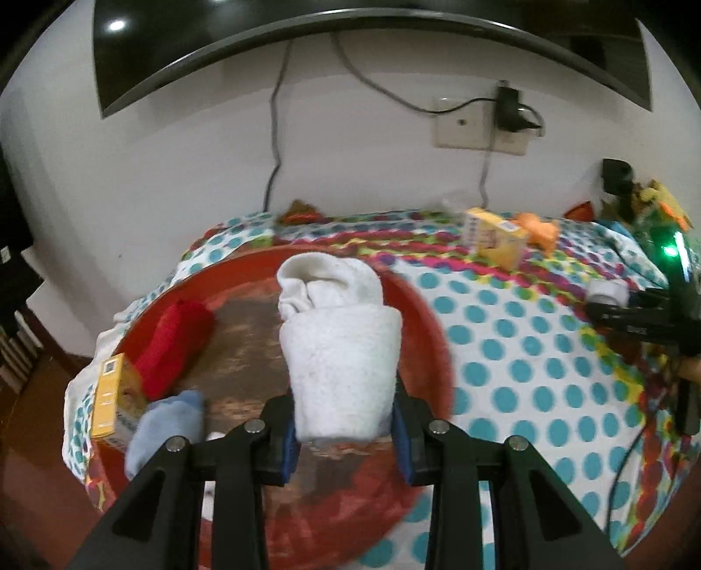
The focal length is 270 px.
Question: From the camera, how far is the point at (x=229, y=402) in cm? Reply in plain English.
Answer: Relative to the camera, the point at (x=229, y=402) sits at a depth of 20.5cm.

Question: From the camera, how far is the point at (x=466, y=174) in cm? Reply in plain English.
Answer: Relative to the camera, the point at (x=466, y=174) sits at a depth of 38.6cm.

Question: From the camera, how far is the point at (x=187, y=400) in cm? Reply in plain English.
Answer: Relative to the camera, the point at (x=187, y=400) sits at a depth of 18.5cm.

